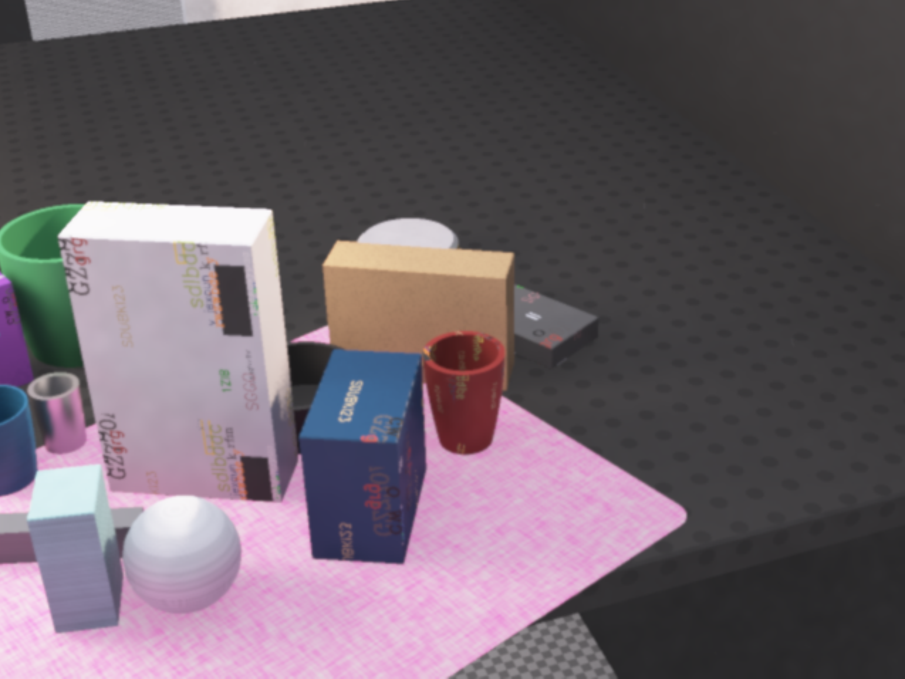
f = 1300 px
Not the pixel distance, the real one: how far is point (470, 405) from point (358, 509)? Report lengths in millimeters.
121mm
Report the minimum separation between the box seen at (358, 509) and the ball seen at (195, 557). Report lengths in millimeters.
42mm
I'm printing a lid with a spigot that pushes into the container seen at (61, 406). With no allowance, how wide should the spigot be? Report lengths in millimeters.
26mm
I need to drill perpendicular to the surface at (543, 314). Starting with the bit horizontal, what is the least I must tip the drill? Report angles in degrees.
90°
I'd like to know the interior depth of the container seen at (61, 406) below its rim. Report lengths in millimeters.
42mm
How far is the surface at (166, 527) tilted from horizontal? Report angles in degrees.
23°
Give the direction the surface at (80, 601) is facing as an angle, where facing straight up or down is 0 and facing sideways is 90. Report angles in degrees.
90°
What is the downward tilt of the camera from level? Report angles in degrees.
31°
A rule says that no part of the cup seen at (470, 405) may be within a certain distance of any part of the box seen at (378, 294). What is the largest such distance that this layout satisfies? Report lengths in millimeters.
35mm
